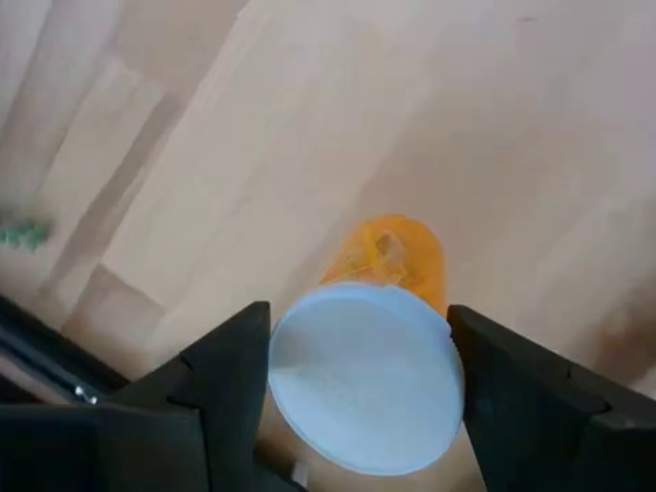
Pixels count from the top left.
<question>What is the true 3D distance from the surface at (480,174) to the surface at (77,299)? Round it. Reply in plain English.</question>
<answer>Measured in 3D, the distance from the surface at (480,174) to the surface at (77,299) is 9 inches.</answer>
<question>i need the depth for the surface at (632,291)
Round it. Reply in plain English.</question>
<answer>From the lens, the surface at (632,291) is about 9 inches away.</answer>
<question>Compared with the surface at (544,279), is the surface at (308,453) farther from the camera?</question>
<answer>Yes</answer>
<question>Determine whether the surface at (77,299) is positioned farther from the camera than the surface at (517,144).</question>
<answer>Yes</answer>
